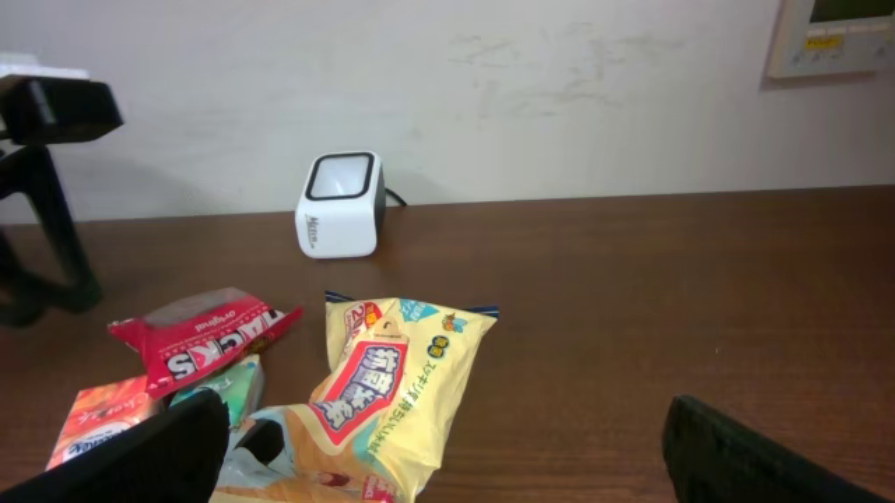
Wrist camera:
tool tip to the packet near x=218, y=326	30.6cm
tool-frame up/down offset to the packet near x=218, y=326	12.6cm down
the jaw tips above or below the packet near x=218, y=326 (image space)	below
